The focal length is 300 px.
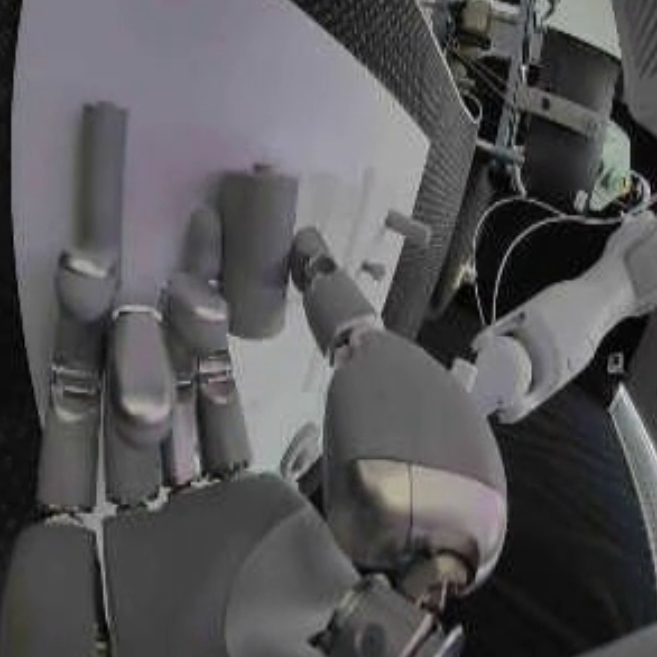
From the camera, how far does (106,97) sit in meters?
0.067

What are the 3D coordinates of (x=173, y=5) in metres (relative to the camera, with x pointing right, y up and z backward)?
(-0.050, 0.094, -0.071)

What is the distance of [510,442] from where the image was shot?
4.511 feet

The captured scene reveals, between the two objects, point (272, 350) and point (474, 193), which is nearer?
point (272, 350)

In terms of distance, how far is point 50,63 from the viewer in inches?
1.86

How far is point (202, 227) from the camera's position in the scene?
116 millimetres

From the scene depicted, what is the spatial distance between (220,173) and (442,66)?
0.351 m

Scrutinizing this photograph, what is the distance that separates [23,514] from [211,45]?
0.669 ft

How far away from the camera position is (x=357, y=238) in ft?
0.807

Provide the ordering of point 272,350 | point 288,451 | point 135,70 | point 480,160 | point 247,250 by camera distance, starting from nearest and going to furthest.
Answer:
point 135,70
point 247,250
point 272,350
point 288,451
point 480,160

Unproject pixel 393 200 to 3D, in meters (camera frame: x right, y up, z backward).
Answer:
(0.069, 0.102, -0.294)

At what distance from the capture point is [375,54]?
0.191 m

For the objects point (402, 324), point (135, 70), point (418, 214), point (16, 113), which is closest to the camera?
point (16, 113)

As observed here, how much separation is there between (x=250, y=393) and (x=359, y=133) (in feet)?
0.560

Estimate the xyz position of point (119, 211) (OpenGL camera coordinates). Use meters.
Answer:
(-0.068, 0.031, -0.079)

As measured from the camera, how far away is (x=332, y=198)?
0.201 metres

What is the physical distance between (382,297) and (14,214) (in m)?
0.372

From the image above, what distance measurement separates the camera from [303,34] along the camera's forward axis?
12.7cm

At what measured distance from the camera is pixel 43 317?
0.074 meters

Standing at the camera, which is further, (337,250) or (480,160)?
(480,160)

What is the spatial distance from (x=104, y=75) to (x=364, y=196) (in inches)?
7.83
